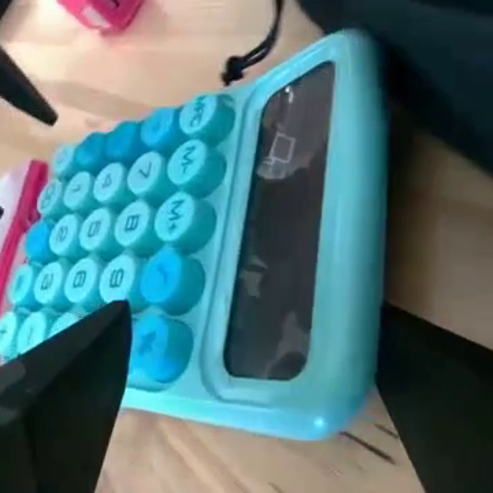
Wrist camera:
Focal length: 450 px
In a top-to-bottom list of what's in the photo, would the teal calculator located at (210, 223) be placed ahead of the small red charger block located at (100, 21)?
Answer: no
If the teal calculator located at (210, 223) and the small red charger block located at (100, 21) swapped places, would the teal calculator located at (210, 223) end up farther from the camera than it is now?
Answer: yes
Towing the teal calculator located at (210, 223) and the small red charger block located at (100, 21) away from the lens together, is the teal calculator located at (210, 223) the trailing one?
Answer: yes
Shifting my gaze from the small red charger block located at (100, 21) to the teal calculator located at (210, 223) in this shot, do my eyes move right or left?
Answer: right
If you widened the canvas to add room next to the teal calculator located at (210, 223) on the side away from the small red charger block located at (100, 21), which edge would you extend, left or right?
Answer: right
